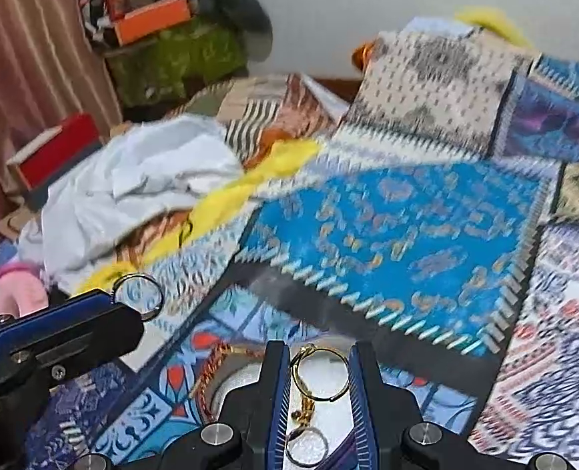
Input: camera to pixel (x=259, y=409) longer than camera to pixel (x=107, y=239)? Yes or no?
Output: No
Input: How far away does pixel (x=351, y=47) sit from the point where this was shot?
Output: Pixel (x=351, y=47) has a depth from the camera of 58.7 inches.
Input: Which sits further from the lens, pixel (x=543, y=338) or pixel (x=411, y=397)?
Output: Comparing pixel (x=543, y=338) and pixel (x=411, y=397), the more distant object is pixel (x=543, y=338).
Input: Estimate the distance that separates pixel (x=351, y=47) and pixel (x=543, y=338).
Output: Straight-line distance, pixel (x=351, y=47) to pixel (x=543, y=338): 59.2 inches.
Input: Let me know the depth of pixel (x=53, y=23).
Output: In this image, the depth of pixel (x=53, y=23) is roughly 53.6 inches.
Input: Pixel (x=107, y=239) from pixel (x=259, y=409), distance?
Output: Going straight from pixel (x=107, y=239) to pixel (x=259, y=409) covers 25.1 inches.
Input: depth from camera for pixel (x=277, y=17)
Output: Pixel (x=277, y=17) has a depth from the camera of 61.1 inches.
